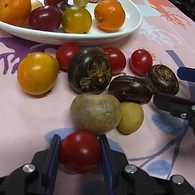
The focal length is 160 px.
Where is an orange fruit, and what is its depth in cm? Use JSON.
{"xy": [37, 73], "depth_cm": 12.9}
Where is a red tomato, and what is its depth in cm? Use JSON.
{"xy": [79, 150], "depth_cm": 10.0}
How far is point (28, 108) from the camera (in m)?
0.142
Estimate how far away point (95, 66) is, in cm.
14.1
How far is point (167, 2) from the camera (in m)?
0.394
